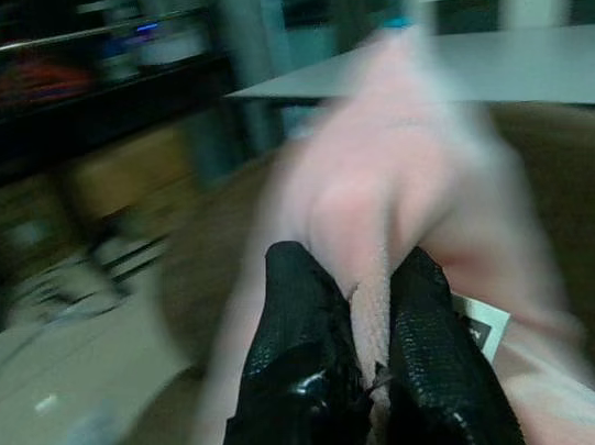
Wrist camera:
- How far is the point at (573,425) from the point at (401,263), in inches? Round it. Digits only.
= 2
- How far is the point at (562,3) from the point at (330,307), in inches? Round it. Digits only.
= 51
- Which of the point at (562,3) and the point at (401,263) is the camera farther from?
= point at (562,3)
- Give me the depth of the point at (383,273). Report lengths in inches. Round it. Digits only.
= 3
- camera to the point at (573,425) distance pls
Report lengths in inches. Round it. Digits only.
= 3
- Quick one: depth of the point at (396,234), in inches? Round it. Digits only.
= 3
